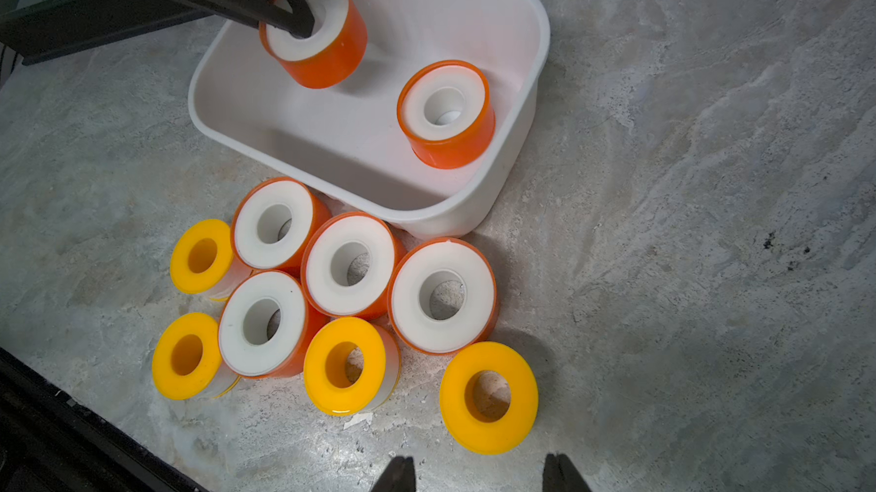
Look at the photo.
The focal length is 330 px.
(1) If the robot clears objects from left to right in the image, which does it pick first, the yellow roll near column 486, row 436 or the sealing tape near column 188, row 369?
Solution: the sealing tape
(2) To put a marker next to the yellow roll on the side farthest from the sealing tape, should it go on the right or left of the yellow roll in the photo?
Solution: right
